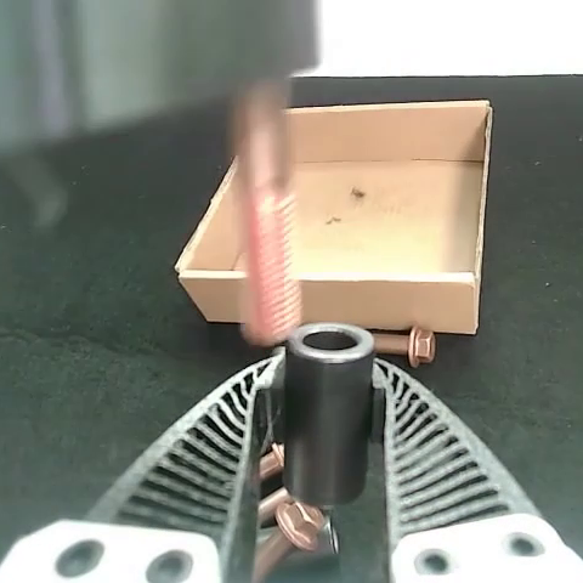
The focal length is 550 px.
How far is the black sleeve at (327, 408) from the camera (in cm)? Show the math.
Real size ≈ 4.0 cm
Endpoints: (325, 506), (330, 323)
Size in pixels = √((330 - 325)² + (506 - 323)²) = 183 px
Depth = focal length × real size / size in pixels = 550 × 4.0 / 183 = 12.0 cm
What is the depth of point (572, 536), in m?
0.221
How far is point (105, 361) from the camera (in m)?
0.335
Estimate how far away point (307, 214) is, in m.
0.382
